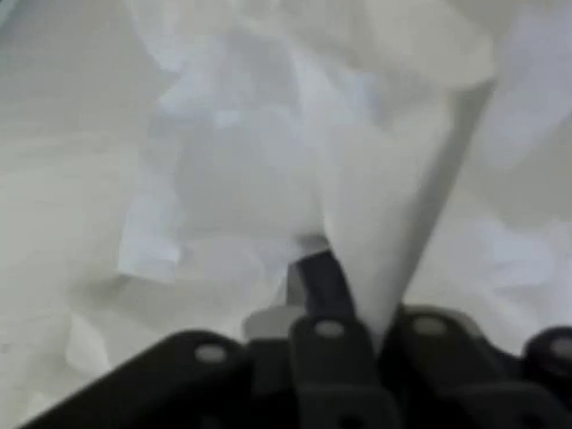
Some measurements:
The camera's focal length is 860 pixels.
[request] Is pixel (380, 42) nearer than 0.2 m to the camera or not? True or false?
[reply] true
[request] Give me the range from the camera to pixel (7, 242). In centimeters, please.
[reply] around 18 cm
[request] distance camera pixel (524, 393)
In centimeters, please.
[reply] around 11 cm
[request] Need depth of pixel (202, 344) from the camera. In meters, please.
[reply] around 0.12 m
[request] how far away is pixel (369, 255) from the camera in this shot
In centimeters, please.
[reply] around 15 cm
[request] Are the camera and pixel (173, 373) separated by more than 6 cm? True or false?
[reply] true
